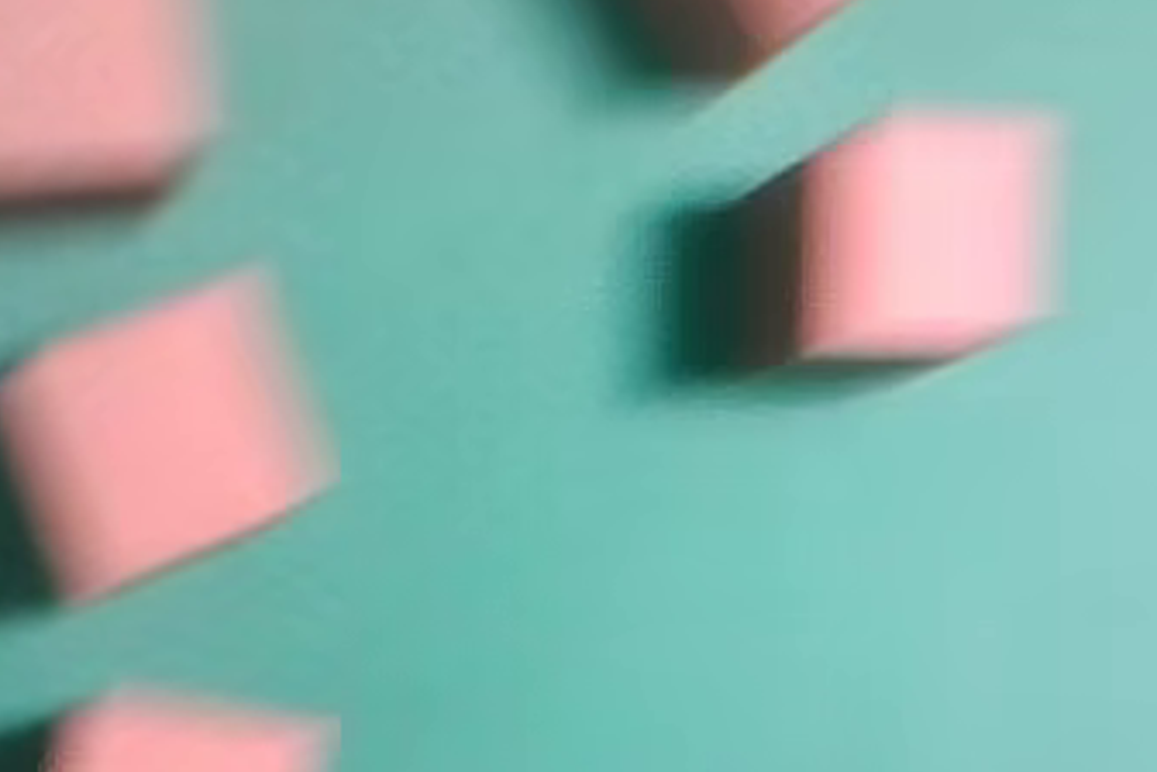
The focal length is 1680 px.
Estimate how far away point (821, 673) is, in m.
0.323
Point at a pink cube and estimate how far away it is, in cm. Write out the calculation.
Location: (160, 429)
Opposite edges: (116, 321), (206, 545)
Size in pixels = √((206 − 116)² + (545 − 321)²) = 241 px
True size ≈ 3.5 cm
Distance = focal length × true size ÷ size in pixels = 1680 × 3.5 ÷ 241 = 24.4 cm
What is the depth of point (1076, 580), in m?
0.345
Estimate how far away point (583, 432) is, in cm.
30.6
